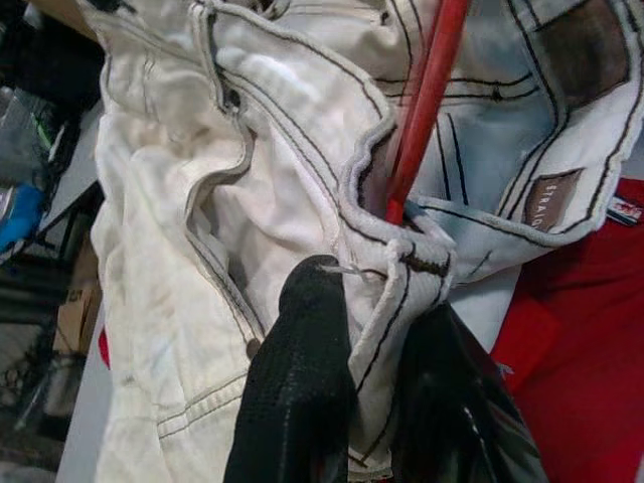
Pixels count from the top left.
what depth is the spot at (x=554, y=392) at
15 cm
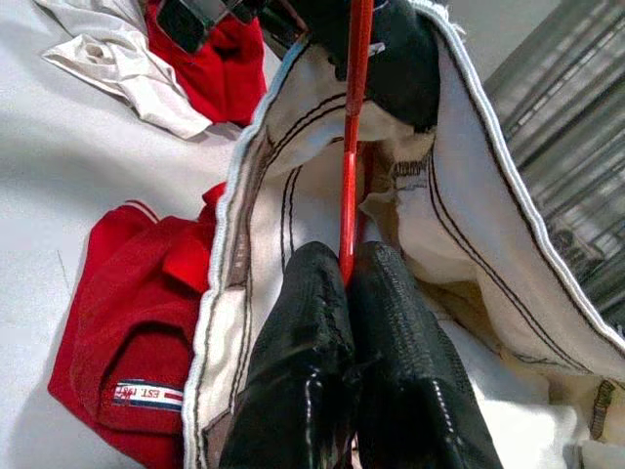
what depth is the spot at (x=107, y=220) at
25 cm
